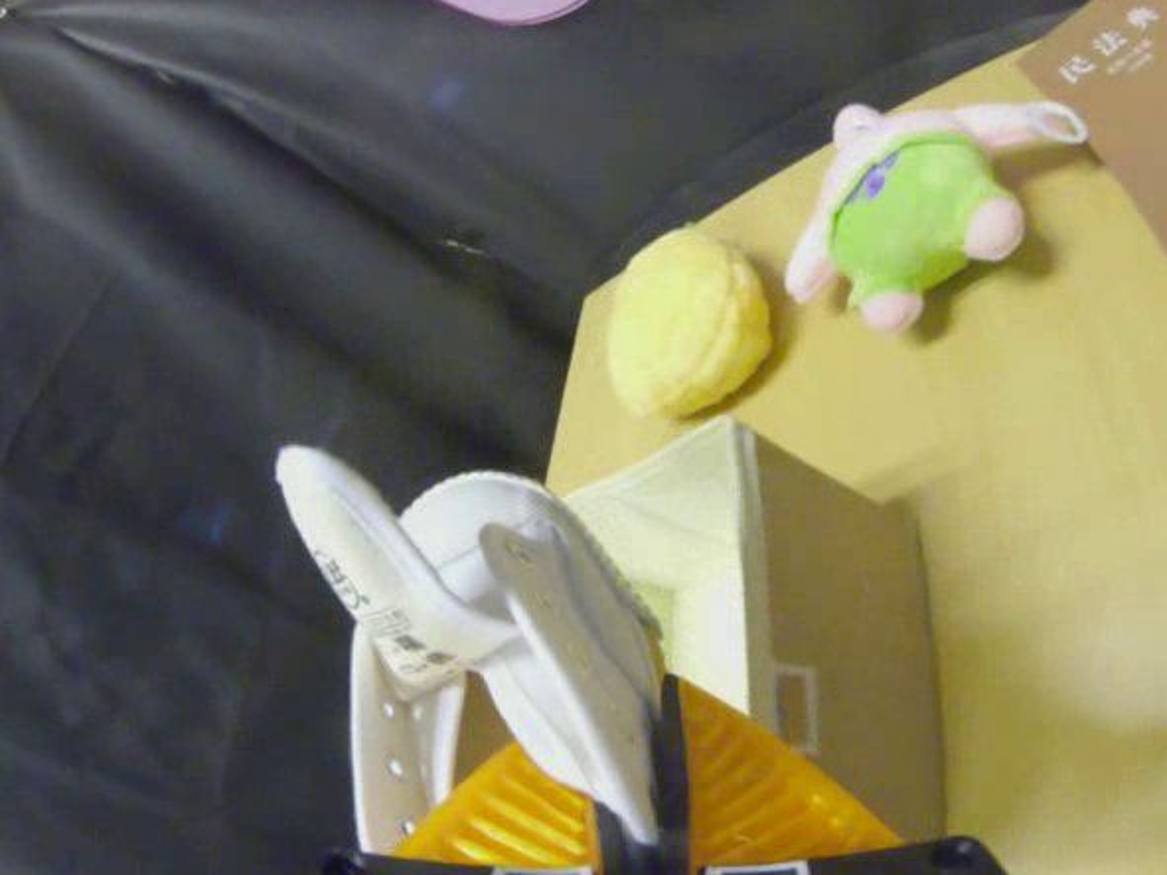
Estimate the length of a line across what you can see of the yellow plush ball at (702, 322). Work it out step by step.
Physical span ≈ 13.0 cm
Edges: (613, 317), (769, 327)
Span in pixels = √((769 − 613)² + (327 − 317)²) = 156 px
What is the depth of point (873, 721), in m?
0.243
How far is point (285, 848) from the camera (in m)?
0.554
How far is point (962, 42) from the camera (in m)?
0.562
